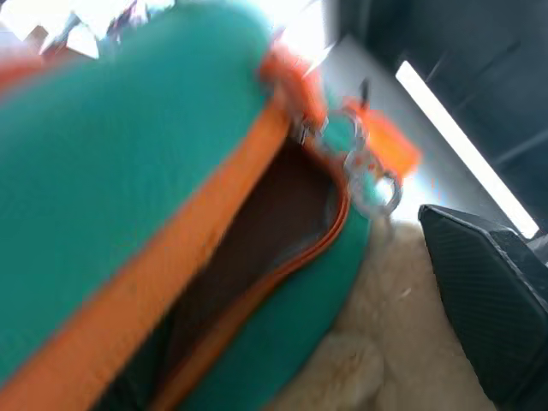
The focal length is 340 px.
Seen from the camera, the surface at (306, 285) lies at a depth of 3.3 inches.
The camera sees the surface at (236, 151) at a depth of 2.8 inches.
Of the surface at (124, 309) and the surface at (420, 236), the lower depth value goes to the surface at (124, 309).
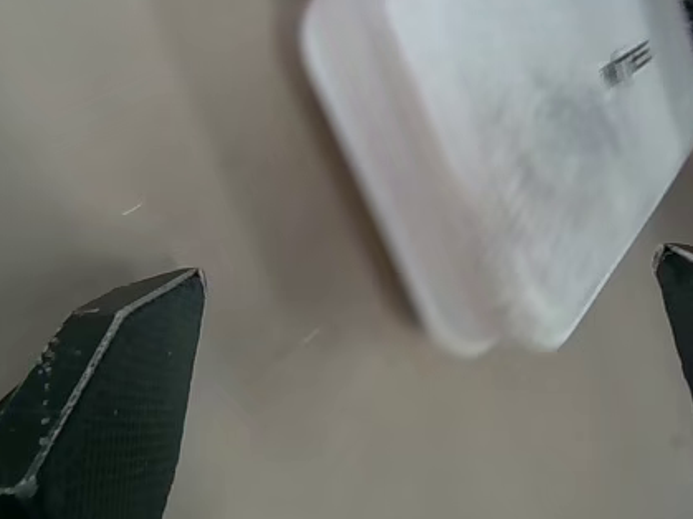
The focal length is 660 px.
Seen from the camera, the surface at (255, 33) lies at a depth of 5.2 inches.
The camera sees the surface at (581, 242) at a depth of 5.7 inches.
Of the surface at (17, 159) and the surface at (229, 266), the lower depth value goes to the surface at (17, 159).
